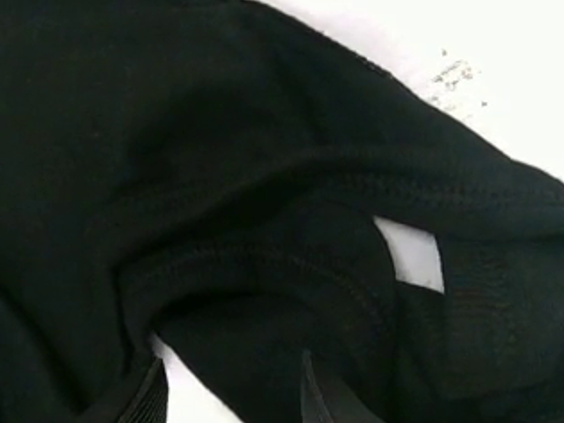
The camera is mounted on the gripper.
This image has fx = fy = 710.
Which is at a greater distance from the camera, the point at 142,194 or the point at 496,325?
the point at 142,194
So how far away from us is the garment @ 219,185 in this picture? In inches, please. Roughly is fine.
7 inches
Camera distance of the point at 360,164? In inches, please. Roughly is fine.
7 inches
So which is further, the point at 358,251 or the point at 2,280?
the point at 2,280
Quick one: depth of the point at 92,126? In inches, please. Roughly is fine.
8 inches
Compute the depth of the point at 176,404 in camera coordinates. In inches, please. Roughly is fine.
8 inches
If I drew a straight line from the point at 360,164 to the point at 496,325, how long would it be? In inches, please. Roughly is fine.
2 inches
